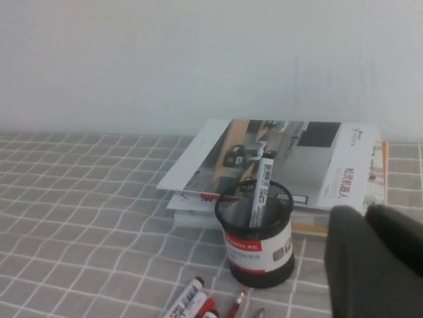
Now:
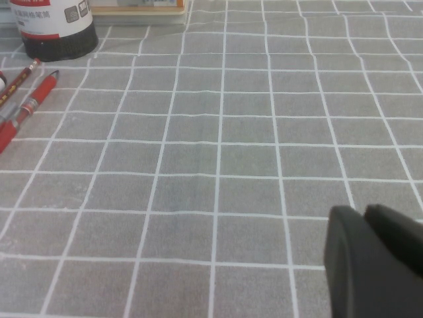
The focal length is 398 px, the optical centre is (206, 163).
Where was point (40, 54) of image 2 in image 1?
[245, 281]
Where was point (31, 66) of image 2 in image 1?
[239, 300]
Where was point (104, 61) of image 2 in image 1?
[304, 296]
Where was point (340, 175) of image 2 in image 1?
out of view
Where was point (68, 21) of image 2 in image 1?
[274, 260]
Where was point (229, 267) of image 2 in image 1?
out of view
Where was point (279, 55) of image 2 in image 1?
out of view
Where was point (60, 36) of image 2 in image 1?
[266, 271]
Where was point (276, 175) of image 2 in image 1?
out of view
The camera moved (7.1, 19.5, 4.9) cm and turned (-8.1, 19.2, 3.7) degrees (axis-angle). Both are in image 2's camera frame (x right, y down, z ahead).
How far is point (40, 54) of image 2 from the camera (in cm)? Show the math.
Same point in image 1: (245, 281)
Lens distortion: small
Without the rotation = (245, 281) rotated by (8.1, -19.2, -3.7) degrees = (116, 225)
Parallax in y = 225 − 54 = 171 px
Pixels from centre = 225 − 163 = 62 px
Depth = (focal length × move down − pixels from centre × move ahead) ÷ parallax = (398 × 19.5 − 62 × 4.9) ÷ 171 = (7761 − 303.8) ÷ 171 = 7457.2 ÷ 171 = 43.6 cm
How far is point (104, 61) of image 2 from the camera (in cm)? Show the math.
Same point in image 1: (304, 296)
Lens distortion: small
Without the rotation = (304, 296) rotated by (8.1, -19.2, -3.7) degrees = (174, 231)
Parallax in y = 231 − 61 = 170 px
Pixels from centre = 231 − 163 = 68 px
Depth = (focal length × move down − pixels from centre × move ahead) ÷ parallax = (398 × 19.5 − 68 × 4.9) ÷ 170 = (7761 − 333.2) ÷ 170 = 7427.8 ÷ 170 = 43.7 cm
